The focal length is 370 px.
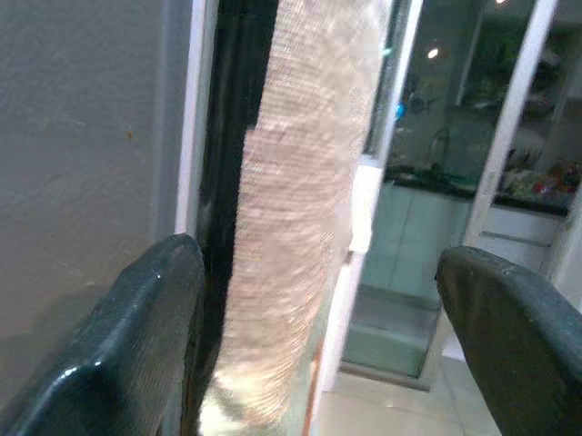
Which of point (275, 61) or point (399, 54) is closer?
point (275, 61)

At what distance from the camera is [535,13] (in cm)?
102.1

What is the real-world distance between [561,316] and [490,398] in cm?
2.7

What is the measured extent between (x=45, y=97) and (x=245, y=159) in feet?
0.194

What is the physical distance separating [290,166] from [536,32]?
1249mm

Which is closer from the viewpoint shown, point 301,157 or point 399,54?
point 301,157

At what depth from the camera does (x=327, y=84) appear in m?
0.100

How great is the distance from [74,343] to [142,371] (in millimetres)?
13

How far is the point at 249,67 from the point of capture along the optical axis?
0.089 metres

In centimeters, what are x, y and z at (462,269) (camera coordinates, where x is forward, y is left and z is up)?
(8.9, -4.2, -1.2)

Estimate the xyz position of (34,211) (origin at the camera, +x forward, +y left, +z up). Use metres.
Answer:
(0.112, 0.078, 0.002)

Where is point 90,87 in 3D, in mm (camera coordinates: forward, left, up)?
(100, 54, 36)

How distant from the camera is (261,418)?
120 millimetres

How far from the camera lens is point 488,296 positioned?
78mm

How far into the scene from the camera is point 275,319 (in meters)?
0.113

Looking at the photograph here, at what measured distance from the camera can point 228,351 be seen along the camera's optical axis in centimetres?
10.9

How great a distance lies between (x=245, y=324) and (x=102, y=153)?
0.064 m

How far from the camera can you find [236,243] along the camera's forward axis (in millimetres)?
99

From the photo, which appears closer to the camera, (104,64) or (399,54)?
(104,64)

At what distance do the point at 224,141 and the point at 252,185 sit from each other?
0.013 meters

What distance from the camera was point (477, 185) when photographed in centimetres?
113.0
